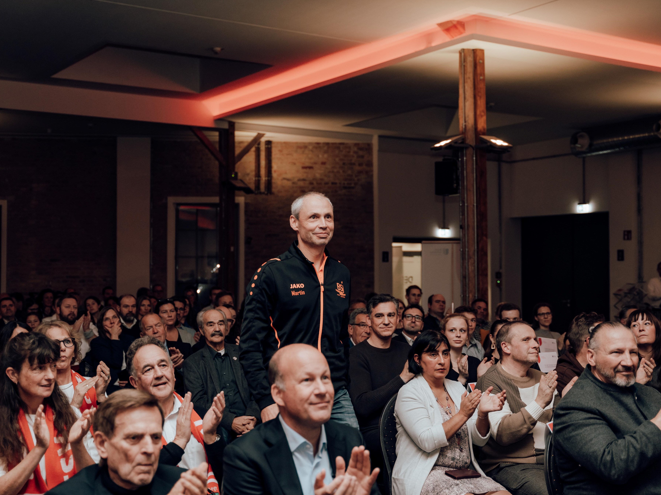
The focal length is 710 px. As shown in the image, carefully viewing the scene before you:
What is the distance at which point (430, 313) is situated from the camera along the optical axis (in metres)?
7.52

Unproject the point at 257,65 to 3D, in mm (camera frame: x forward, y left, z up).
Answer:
(7978, 827, 2058)

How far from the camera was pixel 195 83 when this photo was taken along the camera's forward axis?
8935 millimetres

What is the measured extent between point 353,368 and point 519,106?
6.45 meters

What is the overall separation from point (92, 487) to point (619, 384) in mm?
1754

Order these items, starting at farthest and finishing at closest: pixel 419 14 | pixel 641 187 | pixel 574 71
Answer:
pixel 641 187 → pixel 574 71 → pixel 419 14

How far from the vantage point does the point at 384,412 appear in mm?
3157

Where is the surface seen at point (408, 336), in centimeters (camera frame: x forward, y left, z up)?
(540, -59, -68)

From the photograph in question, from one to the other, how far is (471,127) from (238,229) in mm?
5629

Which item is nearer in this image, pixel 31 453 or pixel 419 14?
pixel 31 453

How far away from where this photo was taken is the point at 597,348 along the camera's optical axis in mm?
2520

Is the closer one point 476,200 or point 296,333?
point 296,333

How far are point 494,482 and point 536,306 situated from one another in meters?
3.76

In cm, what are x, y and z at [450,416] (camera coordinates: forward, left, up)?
(325, -55, -78)

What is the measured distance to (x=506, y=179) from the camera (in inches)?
513

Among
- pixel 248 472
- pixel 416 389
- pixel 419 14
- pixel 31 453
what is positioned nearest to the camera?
pixel 248 472

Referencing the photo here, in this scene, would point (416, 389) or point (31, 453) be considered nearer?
point (31, 453)

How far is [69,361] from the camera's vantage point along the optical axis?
3310 mm

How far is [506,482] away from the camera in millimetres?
3173

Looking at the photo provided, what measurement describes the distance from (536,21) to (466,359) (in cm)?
363

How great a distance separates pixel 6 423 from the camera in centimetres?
241

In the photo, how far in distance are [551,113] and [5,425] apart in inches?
346

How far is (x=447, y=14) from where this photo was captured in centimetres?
616
